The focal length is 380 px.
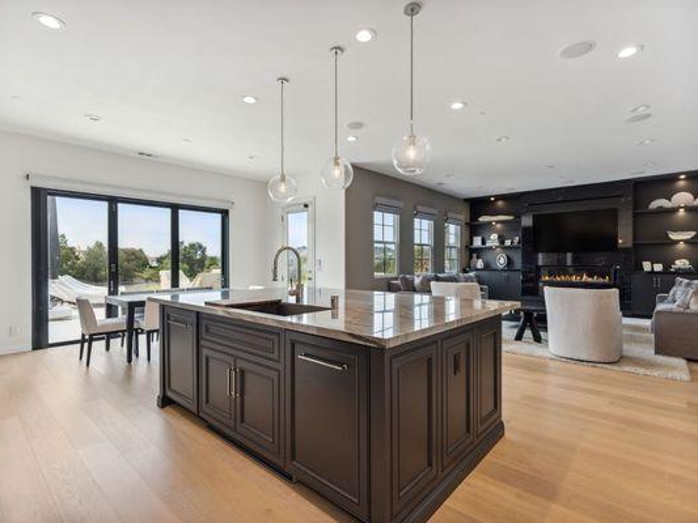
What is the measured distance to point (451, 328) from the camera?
6.29 feet

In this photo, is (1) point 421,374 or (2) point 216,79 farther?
(2) point 216,79

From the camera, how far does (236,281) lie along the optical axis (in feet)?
23.5

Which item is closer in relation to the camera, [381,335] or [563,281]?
[381,335]

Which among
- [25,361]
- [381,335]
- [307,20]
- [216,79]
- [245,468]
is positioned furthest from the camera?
[25,361]

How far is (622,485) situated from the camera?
1.99 meters

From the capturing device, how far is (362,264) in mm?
6695

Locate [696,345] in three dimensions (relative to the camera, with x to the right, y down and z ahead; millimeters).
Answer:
(3880, 945, 4248)

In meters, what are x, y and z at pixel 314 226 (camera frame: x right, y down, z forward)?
(-0.62, -0.63, 6.82)

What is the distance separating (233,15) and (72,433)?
9.99 feet

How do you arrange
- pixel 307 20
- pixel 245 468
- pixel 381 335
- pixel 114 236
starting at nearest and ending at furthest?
pixel 381 335 < pixel 245 468 < pixel 307 20 < pixel 114 236

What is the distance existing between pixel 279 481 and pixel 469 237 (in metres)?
9.28

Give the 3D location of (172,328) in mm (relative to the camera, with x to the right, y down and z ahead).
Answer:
(-1378, 525, 2907)

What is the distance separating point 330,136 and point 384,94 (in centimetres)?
139

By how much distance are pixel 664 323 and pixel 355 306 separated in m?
4.18

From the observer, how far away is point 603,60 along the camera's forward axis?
309 cm

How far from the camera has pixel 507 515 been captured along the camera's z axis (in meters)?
1.77

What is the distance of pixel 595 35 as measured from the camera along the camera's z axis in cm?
274

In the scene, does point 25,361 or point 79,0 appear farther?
point 25,361

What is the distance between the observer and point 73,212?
17.3 feet

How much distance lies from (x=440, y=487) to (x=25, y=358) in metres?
5.05

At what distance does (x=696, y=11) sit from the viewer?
2470 mm

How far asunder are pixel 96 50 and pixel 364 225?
454cm
